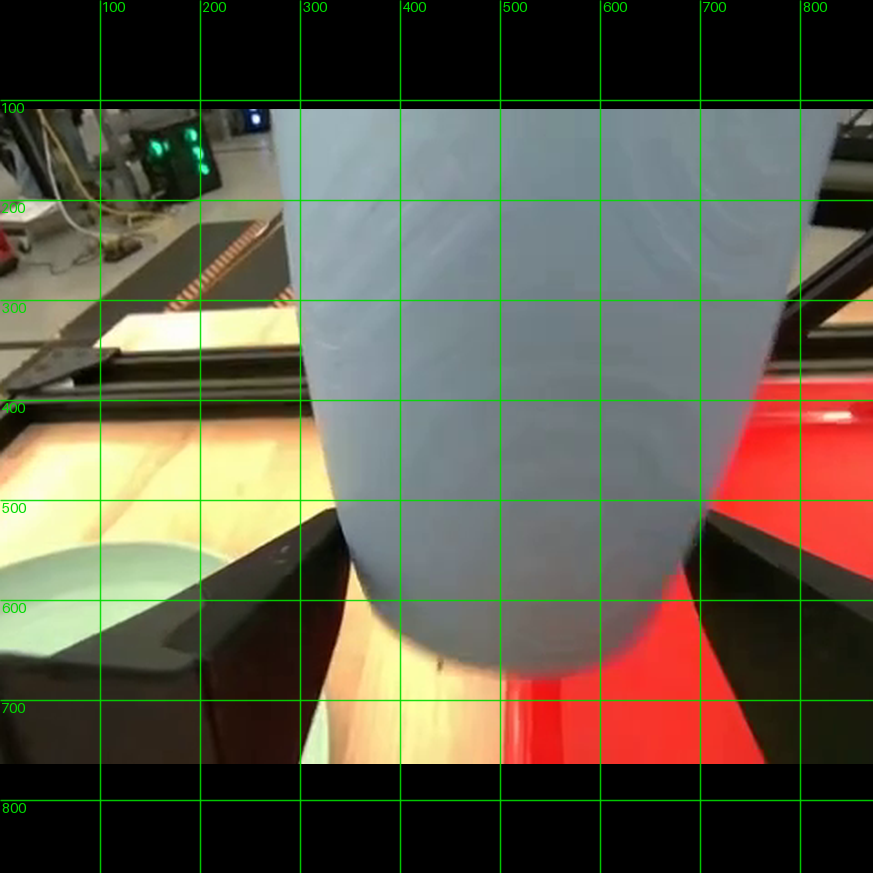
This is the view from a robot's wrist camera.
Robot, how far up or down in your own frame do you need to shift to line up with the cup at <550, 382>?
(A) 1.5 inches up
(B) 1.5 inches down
A

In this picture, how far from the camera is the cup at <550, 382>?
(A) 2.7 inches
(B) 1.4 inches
A

